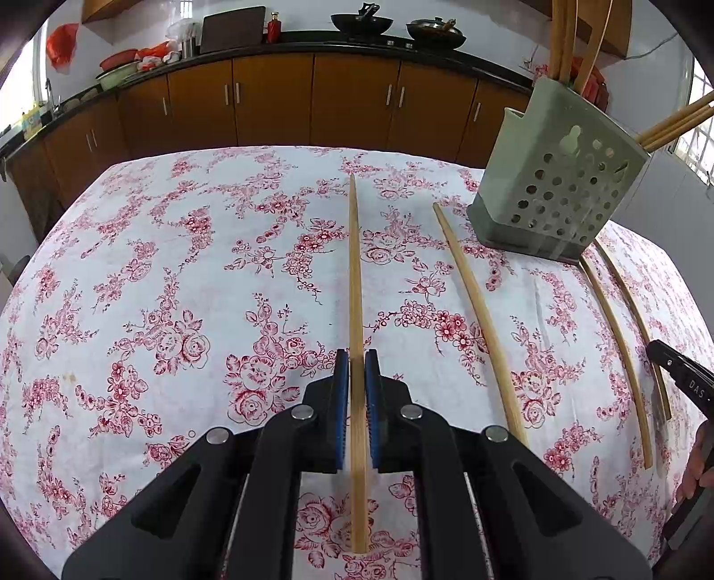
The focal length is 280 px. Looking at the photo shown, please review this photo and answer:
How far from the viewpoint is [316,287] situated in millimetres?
158

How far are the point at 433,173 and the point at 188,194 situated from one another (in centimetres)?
24.2

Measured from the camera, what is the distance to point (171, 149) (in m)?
1.107

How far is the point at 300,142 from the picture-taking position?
1195mm

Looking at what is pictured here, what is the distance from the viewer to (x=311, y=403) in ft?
0.282

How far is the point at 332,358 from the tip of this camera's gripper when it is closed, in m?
0.011

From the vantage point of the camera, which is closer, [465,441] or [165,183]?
[465,441]

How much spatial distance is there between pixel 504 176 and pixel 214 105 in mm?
1387

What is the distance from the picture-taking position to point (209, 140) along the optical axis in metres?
1.115

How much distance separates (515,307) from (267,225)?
18.3 centimetres

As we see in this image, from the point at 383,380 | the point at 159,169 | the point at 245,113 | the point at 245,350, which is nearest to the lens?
the point at 383,380

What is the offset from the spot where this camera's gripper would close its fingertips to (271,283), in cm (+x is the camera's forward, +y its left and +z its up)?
(2.5, 4.9, 3.8)

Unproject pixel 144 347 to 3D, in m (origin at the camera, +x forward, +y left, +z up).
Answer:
(0.116, 0.117, -0.032)

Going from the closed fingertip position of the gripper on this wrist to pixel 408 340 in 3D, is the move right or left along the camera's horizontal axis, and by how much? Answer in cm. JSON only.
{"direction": "right", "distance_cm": 2.8}

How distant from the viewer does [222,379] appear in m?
0.116

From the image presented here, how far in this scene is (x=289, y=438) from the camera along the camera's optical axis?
0.065m

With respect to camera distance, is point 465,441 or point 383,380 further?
point 383,380

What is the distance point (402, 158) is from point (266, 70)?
1118 millimetres

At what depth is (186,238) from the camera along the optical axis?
173 mm

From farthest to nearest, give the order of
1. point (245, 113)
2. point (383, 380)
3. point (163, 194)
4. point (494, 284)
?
point (245, 113), point (163, 194), point (494, 284), point (383, 380)

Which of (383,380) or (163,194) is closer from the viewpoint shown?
(383,380)

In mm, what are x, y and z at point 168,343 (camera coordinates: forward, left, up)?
(122, 101, -29)

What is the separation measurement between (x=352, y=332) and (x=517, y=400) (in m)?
0.099

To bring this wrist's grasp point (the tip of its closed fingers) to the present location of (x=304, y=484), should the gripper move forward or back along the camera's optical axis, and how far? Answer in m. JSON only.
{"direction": "back", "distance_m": 0.039}

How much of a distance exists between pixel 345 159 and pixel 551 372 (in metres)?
0.261

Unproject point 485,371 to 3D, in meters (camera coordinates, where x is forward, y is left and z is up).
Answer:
(0.133, -0.070, -0.044)

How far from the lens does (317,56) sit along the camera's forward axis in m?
0.859
